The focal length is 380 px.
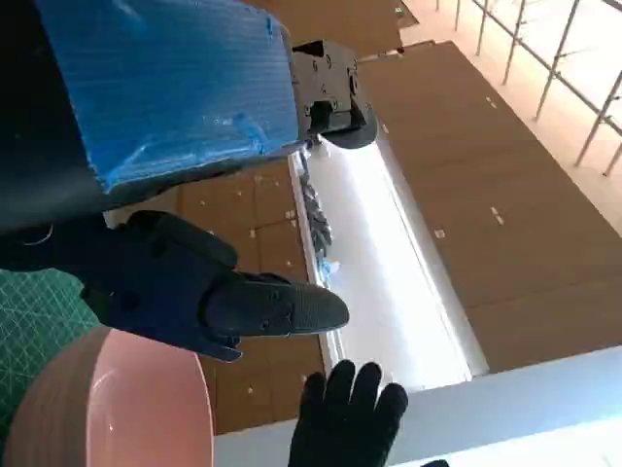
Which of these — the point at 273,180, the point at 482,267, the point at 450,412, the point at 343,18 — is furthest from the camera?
the point at 343,18

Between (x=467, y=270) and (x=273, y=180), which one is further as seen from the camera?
(x=273, y=180)

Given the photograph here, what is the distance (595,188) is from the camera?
218.3cm

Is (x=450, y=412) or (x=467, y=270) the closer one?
(x=450, y=412)

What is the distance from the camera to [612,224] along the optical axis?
6.643ft

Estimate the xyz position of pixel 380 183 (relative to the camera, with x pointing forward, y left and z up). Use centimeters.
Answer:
(262.5, -48.6, 36.1)

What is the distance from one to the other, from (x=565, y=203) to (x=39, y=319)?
216.9 cm

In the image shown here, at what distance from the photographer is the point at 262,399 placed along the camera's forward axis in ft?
5.142

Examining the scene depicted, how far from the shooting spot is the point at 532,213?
6.169ft

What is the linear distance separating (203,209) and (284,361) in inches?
45.27

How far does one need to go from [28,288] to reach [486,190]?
2096 millimetres

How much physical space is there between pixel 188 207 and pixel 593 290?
2173 millimetres

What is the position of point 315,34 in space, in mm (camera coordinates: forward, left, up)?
(3318, -49, 1762)

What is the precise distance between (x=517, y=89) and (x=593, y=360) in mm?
2429

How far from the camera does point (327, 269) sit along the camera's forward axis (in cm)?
222.4

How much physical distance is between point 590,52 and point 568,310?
6.337 ft

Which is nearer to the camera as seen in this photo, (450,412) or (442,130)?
(450,412)

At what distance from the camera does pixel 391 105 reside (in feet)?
8.645

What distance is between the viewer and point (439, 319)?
181.6cm

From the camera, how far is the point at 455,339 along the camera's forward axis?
166.4 cm

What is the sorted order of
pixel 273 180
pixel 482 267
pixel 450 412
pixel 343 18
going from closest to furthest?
pixel 450 412, pixel 482 267, pixel 273 180, pixel 343 18

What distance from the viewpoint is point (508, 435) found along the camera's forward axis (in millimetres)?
883

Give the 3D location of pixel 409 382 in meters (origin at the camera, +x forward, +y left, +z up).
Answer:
(1.804, -0.475, -0.697)
